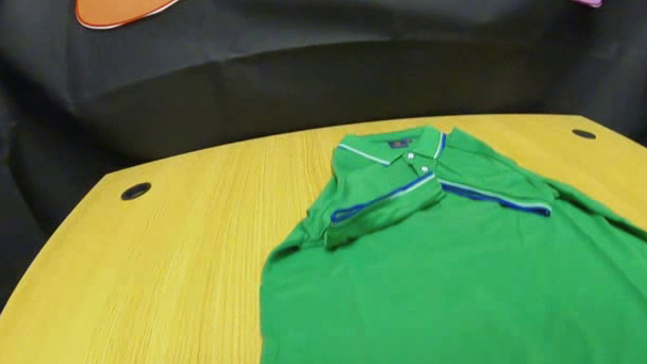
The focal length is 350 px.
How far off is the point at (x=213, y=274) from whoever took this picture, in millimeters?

The point at (x=213, y=274) sits about 287 millimeters away.

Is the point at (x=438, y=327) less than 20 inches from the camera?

Yes

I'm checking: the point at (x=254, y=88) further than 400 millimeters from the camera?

Yes

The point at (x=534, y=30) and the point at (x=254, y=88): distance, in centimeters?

Roughly 57.5 centimeters in a straight line.

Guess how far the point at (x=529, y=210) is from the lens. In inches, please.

Roughly 12.2 inches from the viewpoint.

